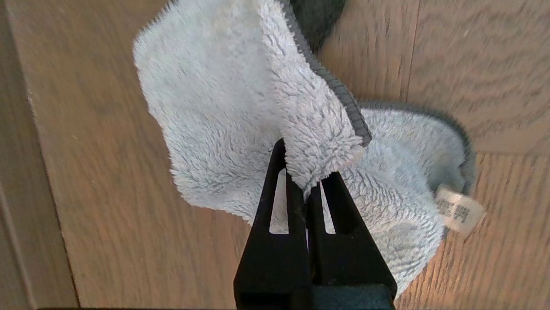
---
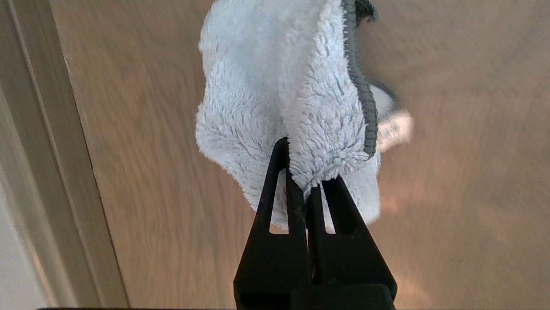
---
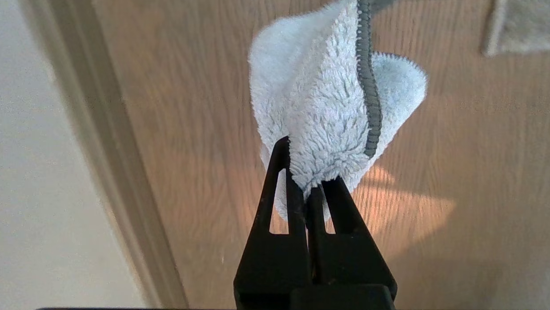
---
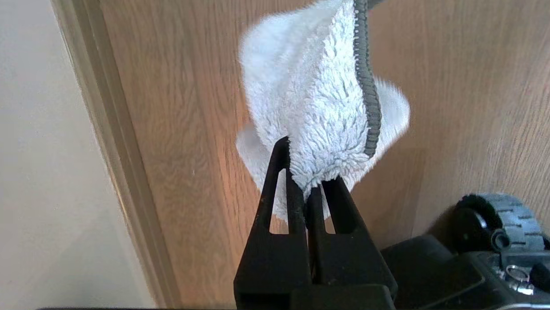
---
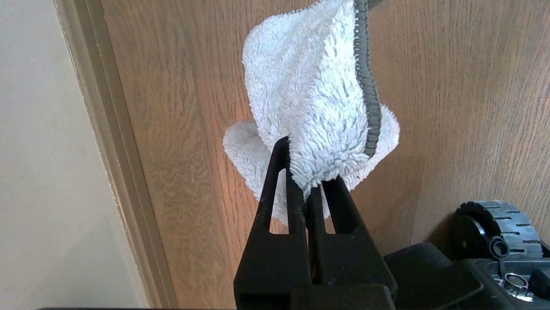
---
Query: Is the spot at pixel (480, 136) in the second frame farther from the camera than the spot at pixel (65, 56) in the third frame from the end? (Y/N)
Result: N
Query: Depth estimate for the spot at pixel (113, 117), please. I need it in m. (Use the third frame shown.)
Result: 0.341
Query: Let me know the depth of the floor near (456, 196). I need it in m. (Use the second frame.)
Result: 0.237
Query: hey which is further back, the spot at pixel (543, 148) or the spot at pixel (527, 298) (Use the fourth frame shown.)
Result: spot at pixel (543, 148)
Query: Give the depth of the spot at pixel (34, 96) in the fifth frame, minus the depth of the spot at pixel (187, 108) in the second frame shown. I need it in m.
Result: 0.071
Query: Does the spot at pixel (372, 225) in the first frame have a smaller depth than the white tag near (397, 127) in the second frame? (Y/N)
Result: Y
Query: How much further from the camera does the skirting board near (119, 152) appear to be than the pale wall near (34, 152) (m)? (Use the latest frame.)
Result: 0.130
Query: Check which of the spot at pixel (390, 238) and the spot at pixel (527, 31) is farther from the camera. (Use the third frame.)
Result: spot at pixel (390, 238)
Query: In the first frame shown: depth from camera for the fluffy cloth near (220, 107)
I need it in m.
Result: 0.161
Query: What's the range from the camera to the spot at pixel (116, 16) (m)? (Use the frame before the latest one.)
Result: 0.413
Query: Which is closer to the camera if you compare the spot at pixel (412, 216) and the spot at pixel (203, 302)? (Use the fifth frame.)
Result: spot at pixel (412, 216)
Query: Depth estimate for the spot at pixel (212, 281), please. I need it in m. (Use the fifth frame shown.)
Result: 0.619
